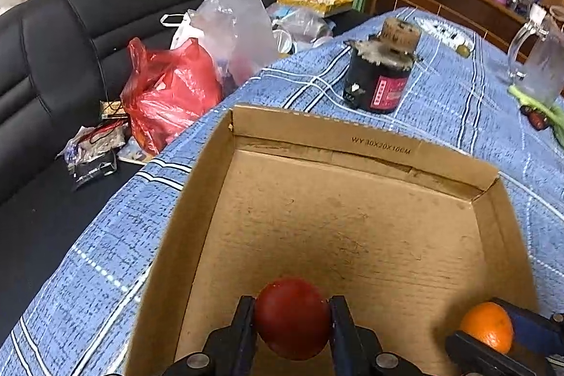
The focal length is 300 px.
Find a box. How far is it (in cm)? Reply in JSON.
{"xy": [345, 221], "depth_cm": 18.2}
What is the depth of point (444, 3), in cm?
70.9
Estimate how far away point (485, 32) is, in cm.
65.7
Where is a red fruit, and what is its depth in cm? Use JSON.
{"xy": [293, 319], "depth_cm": 10.2}
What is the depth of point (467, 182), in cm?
19.3
